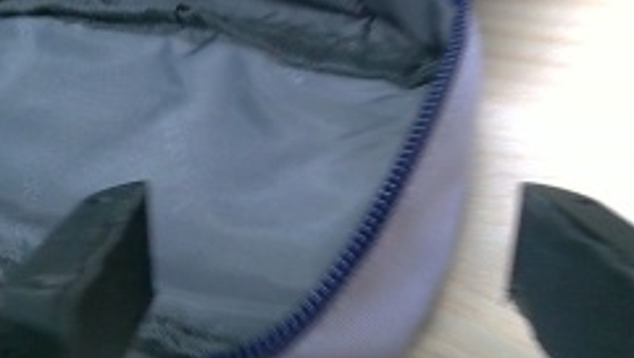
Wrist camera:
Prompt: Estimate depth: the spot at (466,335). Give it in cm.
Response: It's roughly 13.0 cm from the lens.

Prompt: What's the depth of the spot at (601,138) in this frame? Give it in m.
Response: The spot at (601,138) sits about 0.141 m away.

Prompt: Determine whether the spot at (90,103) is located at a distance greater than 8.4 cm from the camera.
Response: yes

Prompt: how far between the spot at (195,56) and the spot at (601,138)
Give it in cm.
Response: I'd say 12.0 cm.

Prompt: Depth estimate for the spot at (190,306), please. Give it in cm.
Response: About 14.8 cm from the camera.

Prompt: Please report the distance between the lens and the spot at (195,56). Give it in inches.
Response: Depth: 7.2 in.

